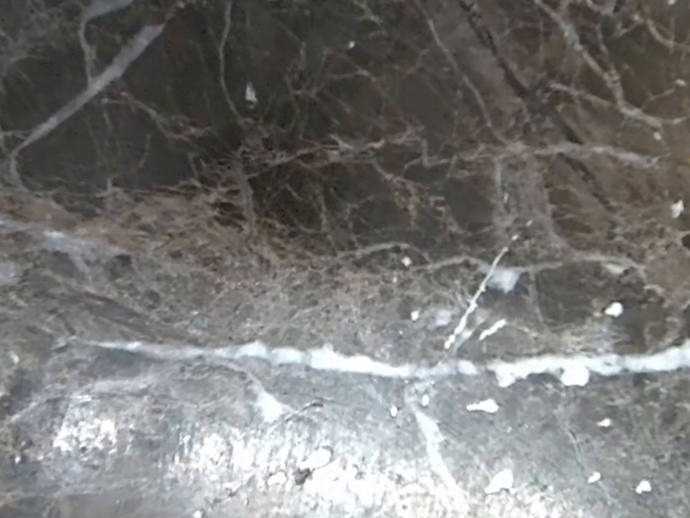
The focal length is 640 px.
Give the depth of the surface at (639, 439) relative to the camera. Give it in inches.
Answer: 7.5
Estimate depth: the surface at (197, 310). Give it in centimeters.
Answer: 16.5
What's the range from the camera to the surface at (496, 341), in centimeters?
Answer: 17.9
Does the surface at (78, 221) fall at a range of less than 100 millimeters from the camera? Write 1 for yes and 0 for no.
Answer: 0
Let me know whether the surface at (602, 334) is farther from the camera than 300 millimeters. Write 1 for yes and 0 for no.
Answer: 0
